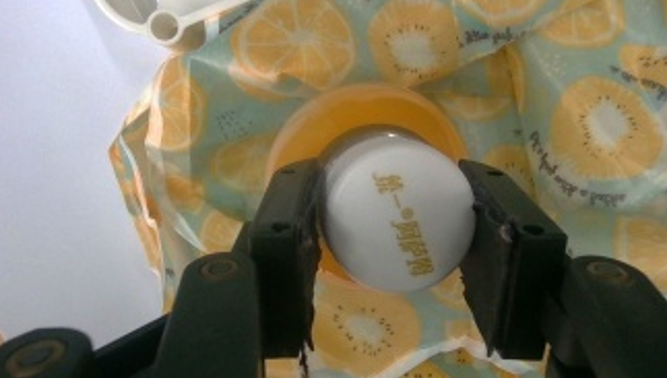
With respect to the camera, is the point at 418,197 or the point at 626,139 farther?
the point at 626,139

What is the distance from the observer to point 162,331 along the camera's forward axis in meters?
0.070

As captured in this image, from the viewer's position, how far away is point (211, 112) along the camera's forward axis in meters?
0.195

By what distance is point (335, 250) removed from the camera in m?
0.094

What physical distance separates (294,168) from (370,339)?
4.61 inches

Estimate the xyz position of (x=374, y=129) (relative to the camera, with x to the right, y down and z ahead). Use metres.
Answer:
(0.012, -0.017, 0.124)

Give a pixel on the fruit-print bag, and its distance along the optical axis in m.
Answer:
[564,106], 0.199 m

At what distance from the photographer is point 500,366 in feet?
0.630

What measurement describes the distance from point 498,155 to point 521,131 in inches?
0.73

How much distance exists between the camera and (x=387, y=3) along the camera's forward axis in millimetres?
186

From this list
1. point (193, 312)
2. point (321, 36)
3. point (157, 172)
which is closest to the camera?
point (193, 312)

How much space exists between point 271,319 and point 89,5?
22.9 cm

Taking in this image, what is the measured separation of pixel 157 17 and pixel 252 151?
7.8 centimetres

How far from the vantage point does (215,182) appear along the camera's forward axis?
23.9 centimetres

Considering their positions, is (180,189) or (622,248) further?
(180,189)

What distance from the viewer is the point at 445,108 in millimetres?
238

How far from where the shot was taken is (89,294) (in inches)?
10.09

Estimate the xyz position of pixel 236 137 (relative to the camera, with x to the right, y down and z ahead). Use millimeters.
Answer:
(-46, -24, 212)
